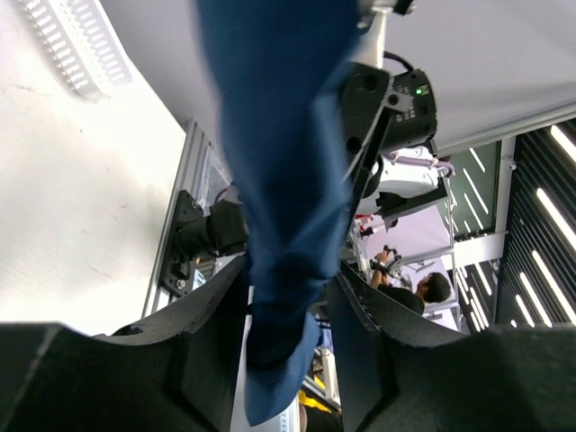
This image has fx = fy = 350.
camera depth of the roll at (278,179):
6.8cm
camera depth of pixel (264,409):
14.2cm
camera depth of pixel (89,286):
40.1cm
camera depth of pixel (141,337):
6.6cm
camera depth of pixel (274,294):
9.4cm
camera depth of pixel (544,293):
335.0cm
